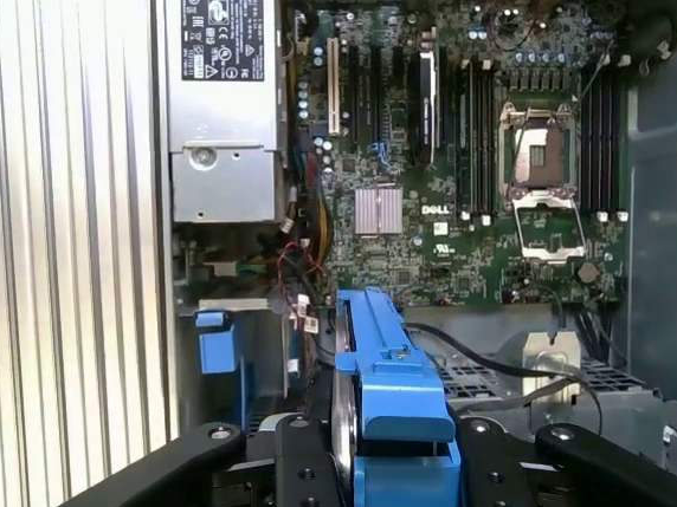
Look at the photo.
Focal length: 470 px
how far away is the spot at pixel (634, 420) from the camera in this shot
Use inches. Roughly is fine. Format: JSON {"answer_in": 15}
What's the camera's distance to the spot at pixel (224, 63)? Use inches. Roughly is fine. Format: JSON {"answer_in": 11}
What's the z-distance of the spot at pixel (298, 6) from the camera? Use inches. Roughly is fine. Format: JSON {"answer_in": 15}
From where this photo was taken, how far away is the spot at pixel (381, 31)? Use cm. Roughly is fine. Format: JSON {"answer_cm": 44}
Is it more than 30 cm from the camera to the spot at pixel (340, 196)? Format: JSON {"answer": true}
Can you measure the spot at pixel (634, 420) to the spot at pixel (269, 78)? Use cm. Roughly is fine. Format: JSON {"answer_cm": 39}
